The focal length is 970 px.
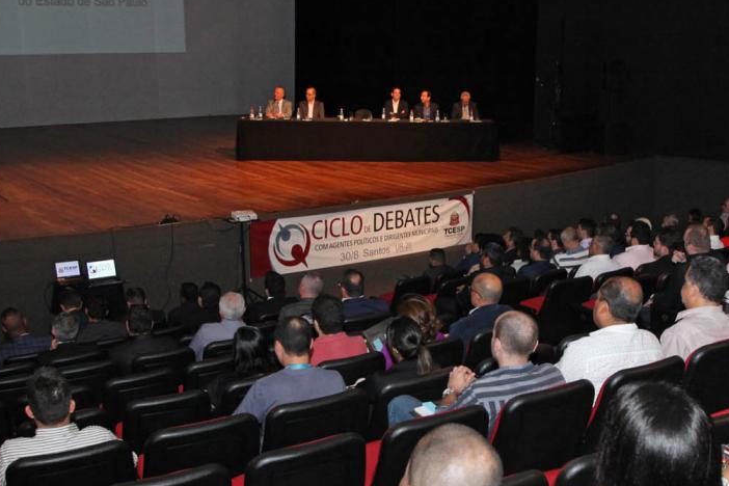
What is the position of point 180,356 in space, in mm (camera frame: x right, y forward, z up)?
(-1030, 5629, -648)

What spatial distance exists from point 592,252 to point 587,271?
433 millimetres

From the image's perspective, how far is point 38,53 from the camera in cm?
1491

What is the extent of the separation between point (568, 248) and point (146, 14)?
9333 millimetres

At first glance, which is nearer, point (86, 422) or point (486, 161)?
point (86, 422)

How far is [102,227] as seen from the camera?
9.44m

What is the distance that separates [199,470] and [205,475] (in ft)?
0.07

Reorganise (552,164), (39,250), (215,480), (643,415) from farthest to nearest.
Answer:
(552,164)
(39,250)
(215,480)
(643,415)

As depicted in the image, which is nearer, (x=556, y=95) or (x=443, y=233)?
(x=443, y=233)

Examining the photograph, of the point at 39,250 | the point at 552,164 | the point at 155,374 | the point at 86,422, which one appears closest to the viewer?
the point at 86,422

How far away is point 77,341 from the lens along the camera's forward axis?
6.70 m

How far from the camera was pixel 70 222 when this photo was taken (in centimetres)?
965

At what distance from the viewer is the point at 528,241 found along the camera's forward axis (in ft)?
29.5

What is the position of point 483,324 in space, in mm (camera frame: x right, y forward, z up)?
(670, 5414, -459)

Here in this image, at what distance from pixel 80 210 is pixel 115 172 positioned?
6.84 feet

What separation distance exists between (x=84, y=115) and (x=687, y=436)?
1490 cm

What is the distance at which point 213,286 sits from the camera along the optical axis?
777 cm

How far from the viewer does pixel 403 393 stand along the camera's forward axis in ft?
13.8

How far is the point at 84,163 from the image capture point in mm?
12743

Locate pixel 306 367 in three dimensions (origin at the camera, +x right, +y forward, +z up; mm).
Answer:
(-242, 4206, -535)

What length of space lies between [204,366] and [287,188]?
20.7 ft

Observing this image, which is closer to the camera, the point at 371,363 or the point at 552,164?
the point at 371,363

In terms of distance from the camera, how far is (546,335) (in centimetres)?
637
